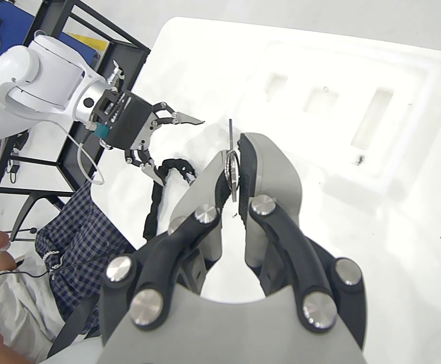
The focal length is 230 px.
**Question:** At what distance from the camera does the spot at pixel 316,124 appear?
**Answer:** Roughly 35.8 centimetres

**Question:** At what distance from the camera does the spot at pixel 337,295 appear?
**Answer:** Roughly 6.8 centimetres

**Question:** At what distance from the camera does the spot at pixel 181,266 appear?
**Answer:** Roughly 7.8 centimetres

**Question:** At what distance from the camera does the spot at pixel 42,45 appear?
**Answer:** Roughly 31.2 centimetres

